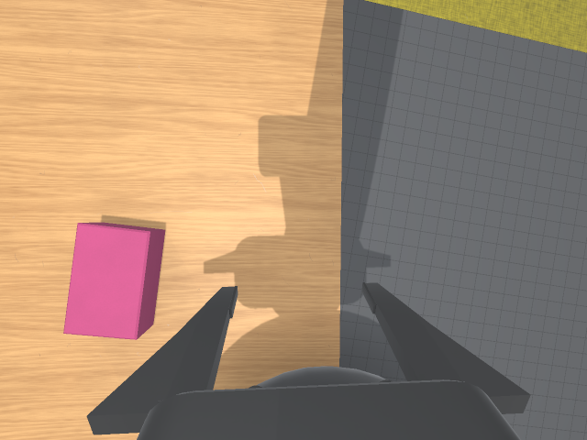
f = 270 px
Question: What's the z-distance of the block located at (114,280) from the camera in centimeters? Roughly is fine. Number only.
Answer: 17

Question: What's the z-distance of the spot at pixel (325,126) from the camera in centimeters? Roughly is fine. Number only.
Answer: 21

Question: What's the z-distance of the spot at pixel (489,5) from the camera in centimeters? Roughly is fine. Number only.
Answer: 110

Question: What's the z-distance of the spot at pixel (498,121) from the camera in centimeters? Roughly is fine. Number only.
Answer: 22

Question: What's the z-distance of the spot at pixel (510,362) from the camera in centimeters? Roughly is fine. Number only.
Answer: 22

